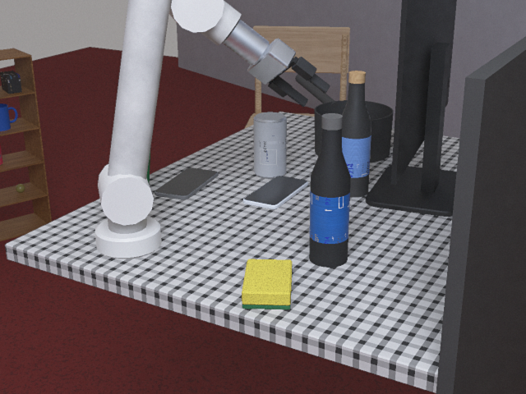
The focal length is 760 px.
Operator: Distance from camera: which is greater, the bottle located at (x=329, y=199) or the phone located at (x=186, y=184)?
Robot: the phone
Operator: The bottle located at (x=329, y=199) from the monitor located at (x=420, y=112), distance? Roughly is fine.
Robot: 1 foot
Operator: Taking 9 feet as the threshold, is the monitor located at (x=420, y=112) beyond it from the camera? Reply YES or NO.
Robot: NO
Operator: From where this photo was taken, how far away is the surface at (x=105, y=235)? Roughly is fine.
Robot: 4 feet
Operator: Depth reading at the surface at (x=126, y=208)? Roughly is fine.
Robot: 4 feet
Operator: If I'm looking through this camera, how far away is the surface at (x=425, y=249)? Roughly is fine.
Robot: 4 feet
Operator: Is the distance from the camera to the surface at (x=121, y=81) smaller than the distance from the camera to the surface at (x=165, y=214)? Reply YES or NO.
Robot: YES
